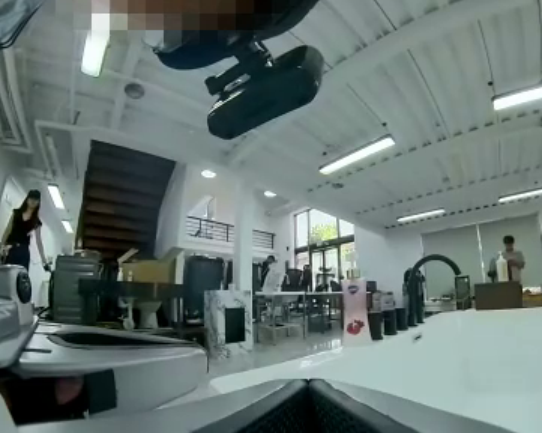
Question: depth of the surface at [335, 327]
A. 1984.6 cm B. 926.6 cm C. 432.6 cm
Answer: C

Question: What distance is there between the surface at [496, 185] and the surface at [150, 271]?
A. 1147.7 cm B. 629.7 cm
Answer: B

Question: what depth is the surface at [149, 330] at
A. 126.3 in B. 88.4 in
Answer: B

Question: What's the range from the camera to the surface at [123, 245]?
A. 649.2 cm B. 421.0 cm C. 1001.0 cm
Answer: B

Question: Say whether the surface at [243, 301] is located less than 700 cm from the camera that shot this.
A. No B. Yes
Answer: B

